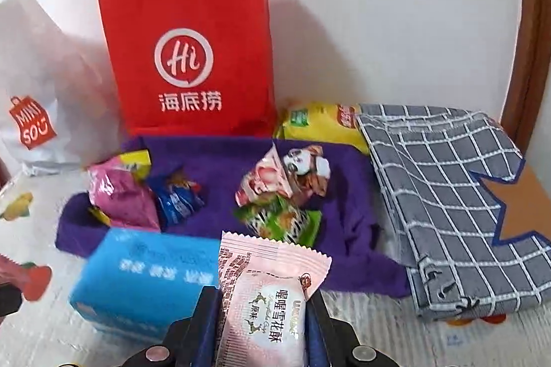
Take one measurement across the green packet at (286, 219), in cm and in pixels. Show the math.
Real span ≈ 8.6 cm
Opposite edges: (235, 209), (319, 226)
Span in pixels = √((319 − 235)² + (226 − 209)²) = 86 px
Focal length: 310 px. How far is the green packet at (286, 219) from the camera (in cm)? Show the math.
Depth = focal length × real span ÷ span in pixels = 310 × 8.6 ÷ 86 = 31.0 cm
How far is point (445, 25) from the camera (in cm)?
37.1
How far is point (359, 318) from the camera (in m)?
0.247
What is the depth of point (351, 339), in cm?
8.5
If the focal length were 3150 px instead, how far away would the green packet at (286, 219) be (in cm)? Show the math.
Depth = focal length × real span ÷ span in pixels = 3150 × 8.6 ÷ 86 = 315.0 cm
